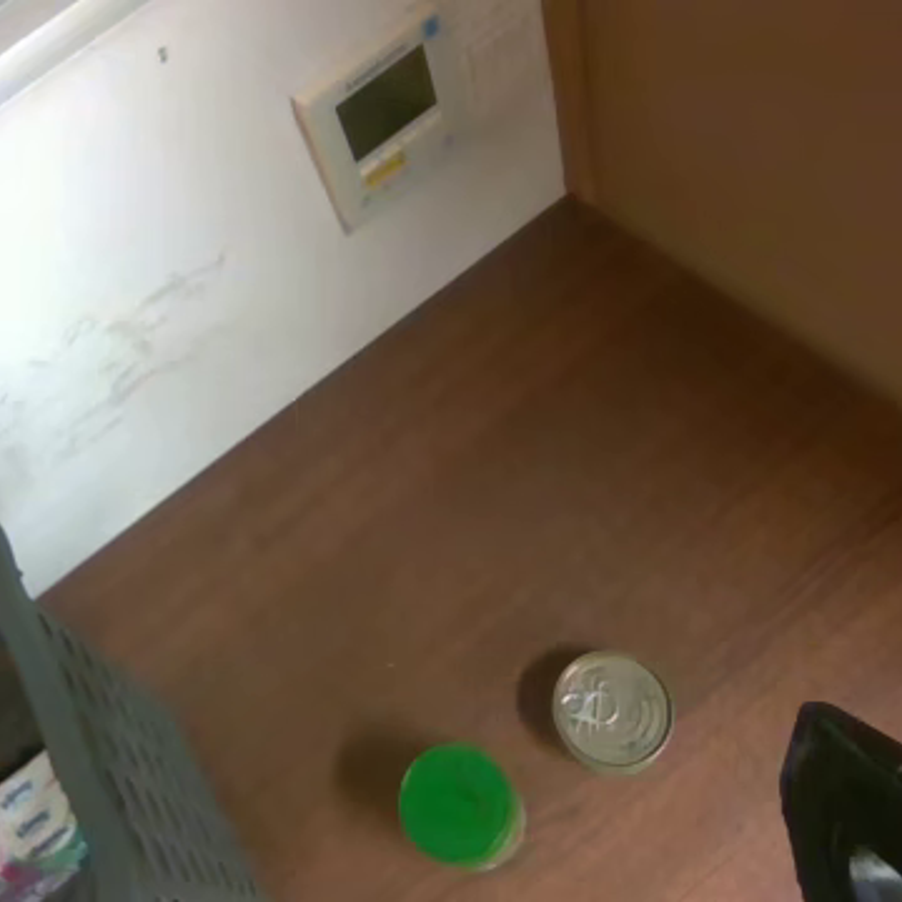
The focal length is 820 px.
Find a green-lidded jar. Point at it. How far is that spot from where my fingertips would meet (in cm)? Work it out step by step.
Where the fingertips would meet: at (366, 746), depth ~ 9.5 cm
Green-lidded jar: at (462, 813), depth ~ 47.1 cm
Ahead = object depth - fingertip depth = 47.1 - 9.5 = 37.6 cm
Right of the fingertips ~ 5.5 cm
Down from the fingertips ~ 17.7 cm
Total distance = sqrt(ahead**2 + right**2 + down**2) = sqrt(37.6**2 + 5.5**2 + 17.7**2) = 41.9 cm
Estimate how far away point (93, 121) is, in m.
0.493
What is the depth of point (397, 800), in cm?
56.2
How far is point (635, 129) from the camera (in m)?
0.658
